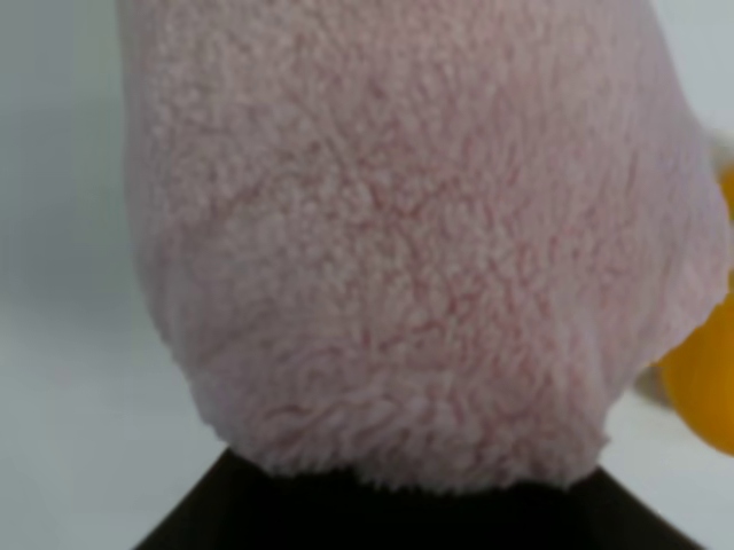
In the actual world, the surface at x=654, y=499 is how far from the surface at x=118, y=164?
Around 26.0 cm.
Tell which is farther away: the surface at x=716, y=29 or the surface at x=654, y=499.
The surface at x=654, y=499.
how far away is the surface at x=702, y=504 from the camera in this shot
Around 30.5 cm.
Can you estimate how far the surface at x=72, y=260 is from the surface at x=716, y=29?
Around 25.1 cm.
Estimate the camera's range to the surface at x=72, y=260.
Around 26.5 cm.
